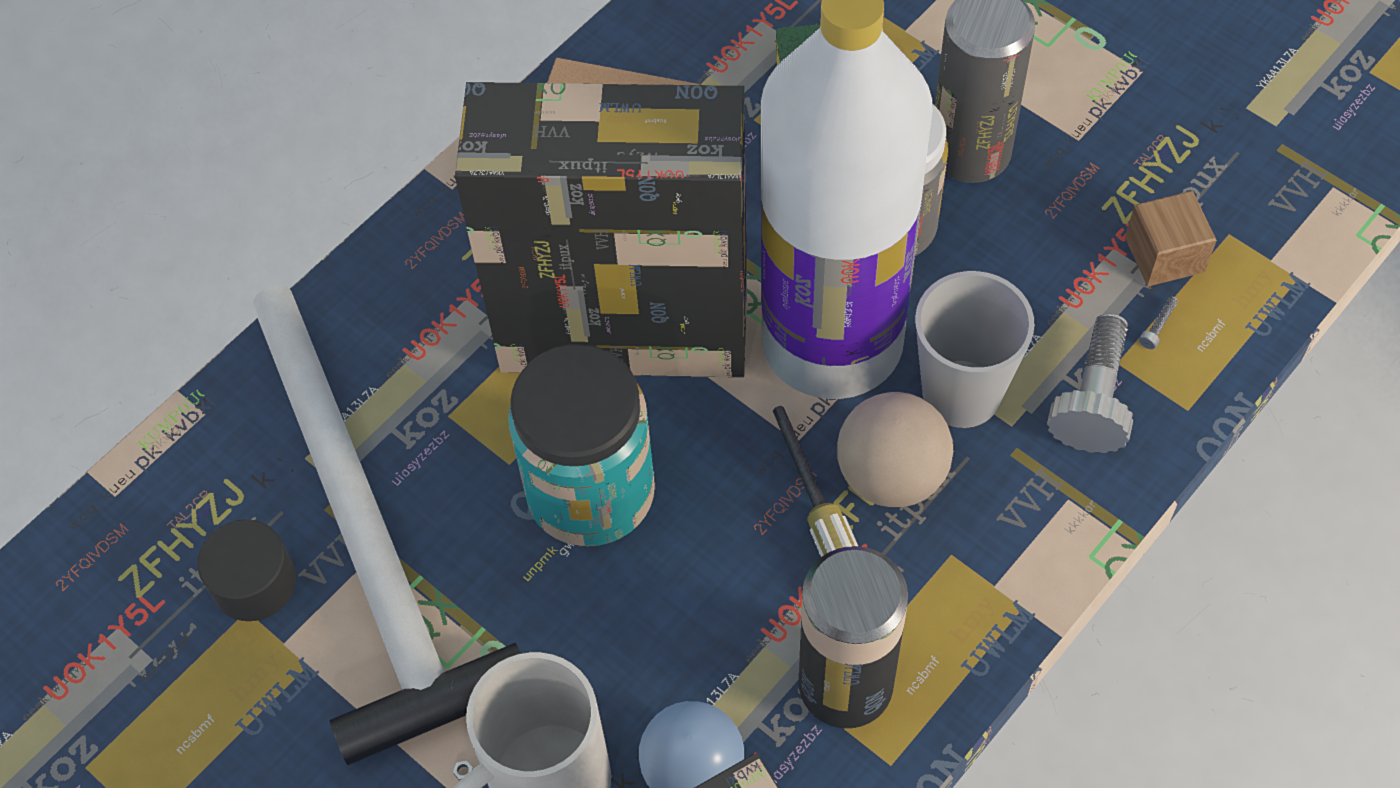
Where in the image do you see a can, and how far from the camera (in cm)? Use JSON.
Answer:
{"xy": [983, 84], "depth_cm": 117.1}

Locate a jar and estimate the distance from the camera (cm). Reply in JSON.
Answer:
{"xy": [582, 444], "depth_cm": 104.9}

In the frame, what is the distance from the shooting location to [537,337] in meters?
1.17

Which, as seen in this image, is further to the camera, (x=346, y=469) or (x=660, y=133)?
(x=346, y=469)

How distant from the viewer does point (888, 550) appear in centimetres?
114.0

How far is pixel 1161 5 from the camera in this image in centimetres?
133.1

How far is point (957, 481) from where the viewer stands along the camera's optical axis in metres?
1.16

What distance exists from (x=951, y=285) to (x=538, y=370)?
24.7 centimetres

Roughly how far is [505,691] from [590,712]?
46mm

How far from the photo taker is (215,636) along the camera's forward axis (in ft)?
3.69

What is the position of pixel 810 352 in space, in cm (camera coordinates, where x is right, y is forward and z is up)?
(6.5, 114.7, 2.4)

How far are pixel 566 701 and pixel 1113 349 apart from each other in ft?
1.27

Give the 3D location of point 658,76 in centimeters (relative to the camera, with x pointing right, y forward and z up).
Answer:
(-2.8, 131.3, 21.2)

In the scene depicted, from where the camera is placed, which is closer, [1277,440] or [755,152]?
[755,152]

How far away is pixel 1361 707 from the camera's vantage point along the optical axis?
1769 mm

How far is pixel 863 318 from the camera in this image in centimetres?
111.2

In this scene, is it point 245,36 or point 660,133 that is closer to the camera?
point 660,133

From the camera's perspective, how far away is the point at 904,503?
112.1 centimetres

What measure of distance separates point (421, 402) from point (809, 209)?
11.99 inches
